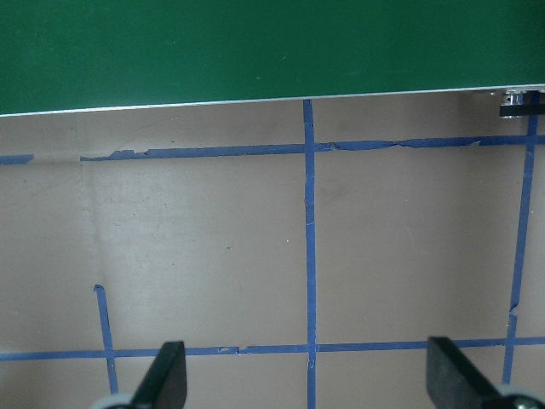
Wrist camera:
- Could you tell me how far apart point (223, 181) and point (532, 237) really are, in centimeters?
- About 35.4 cm
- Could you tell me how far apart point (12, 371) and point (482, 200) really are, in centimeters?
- About 59.5 cm
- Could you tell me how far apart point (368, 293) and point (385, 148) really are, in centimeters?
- About 16.8 cm
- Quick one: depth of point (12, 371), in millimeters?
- About 485 mm
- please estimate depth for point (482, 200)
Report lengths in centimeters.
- About 43.9 cm
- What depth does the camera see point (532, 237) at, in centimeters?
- About 44.7 cm
